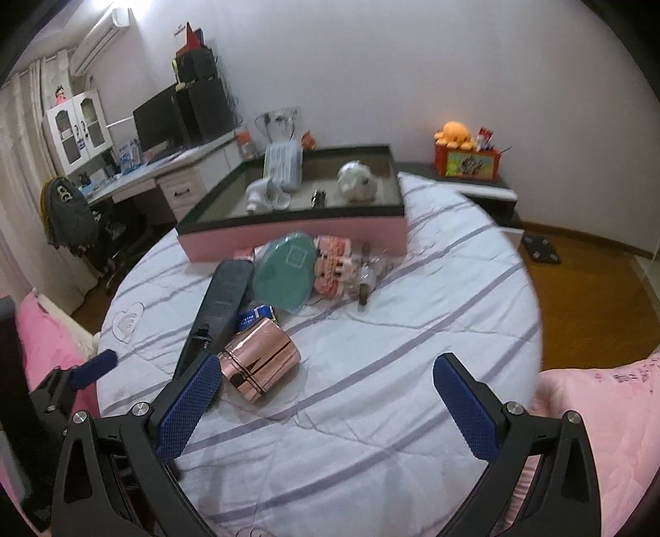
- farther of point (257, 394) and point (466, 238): point (466, 238)
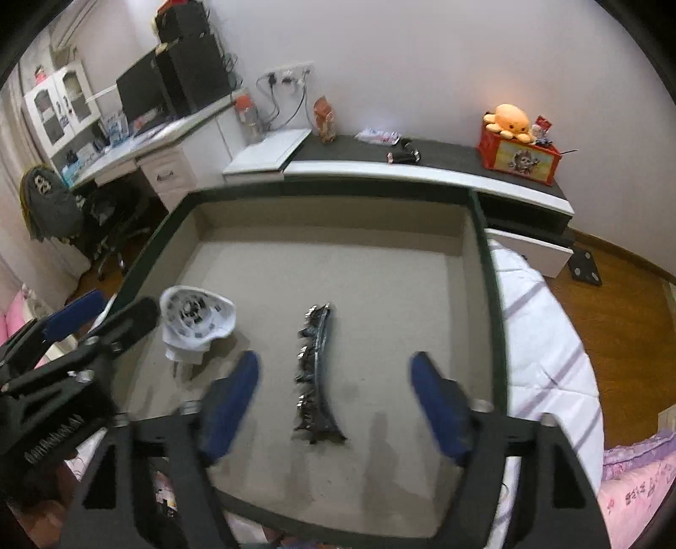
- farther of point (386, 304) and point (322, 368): point (386, 304)
